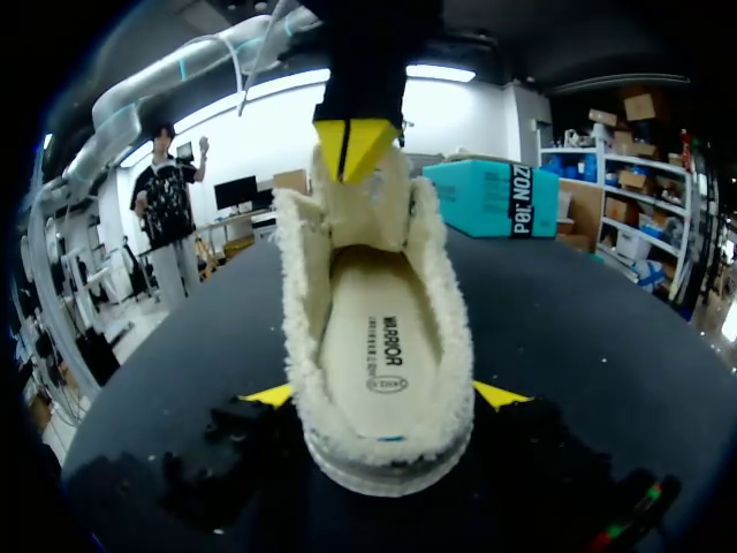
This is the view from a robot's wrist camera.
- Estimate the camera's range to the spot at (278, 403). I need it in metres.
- Approx. 0.080 m.
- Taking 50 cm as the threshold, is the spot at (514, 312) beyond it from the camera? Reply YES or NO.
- NO.
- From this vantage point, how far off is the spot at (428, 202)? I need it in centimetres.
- Approx. 12.0 cm.
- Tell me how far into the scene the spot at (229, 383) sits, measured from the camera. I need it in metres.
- Approx. 0.131 m.
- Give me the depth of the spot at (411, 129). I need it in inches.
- Approx. 107.3 in.
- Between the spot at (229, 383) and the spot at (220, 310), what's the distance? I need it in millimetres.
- Approx. 132 mm.
